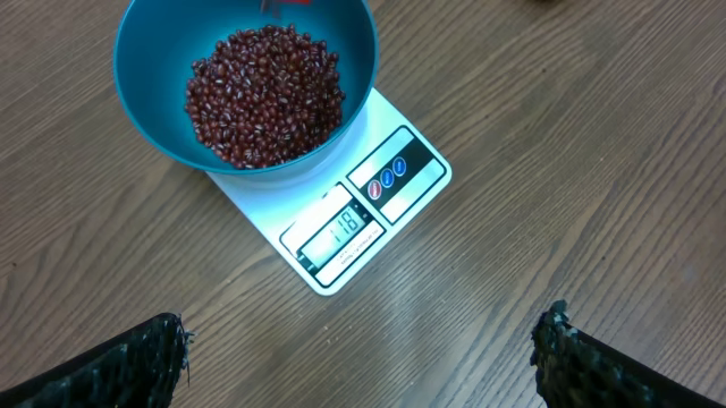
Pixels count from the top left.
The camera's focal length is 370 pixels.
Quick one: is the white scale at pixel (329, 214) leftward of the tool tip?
Yes
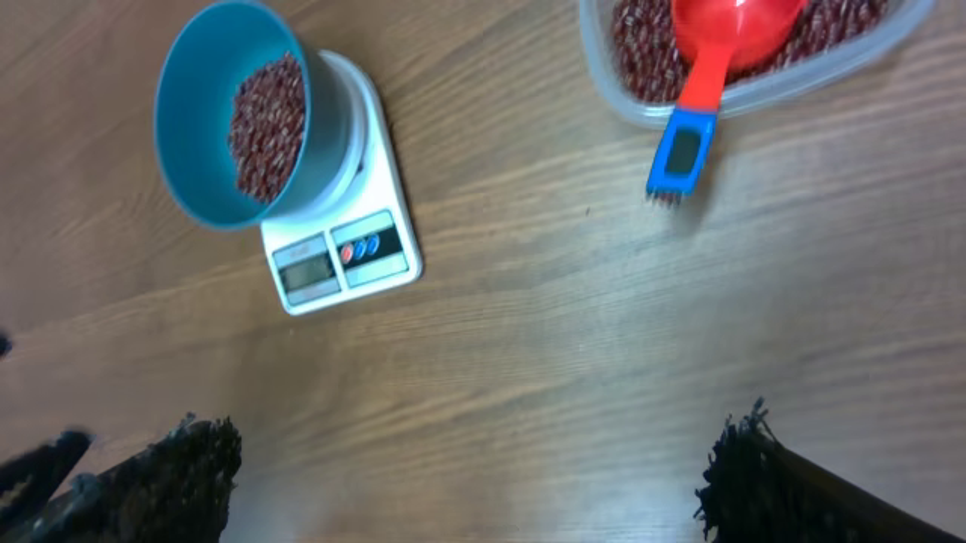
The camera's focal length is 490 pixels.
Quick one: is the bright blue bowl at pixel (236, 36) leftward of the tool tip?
Yes
